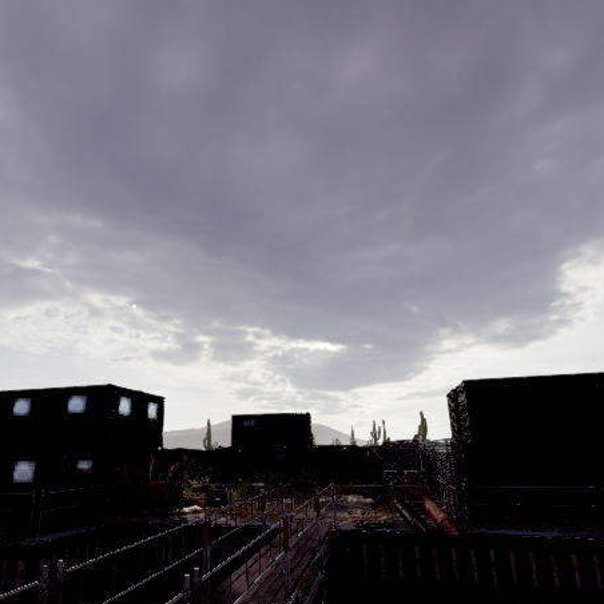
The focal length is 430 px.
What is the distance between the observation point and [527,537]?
12.3m

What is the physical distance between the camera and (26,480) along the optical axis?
1360 cm

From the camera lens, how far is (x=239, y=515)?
15.3m

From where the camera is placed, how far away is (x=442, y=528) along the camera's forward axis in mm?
13254

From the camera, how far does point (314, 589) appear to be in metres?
9.37

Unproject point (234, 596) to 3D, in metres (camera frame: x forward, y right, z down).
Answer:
(6.86, -1.17, 5.14)

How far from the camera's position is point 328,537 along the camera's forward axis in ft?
39.6

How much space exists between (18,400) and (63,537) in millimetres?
8530

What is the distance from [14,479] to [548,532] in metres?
17.5

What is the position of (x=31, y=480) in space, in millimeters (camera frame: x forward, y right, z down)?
(13565, -9545, 6406)

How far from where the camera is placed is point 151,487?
16.1m

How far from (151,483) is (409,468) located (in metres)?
22.2

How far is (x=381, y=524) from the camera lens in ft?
45.4

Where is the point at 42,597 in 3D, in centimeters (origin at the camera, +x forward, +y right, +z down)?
(351, -242, 279)

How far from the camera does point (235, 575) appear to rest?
8049 mm
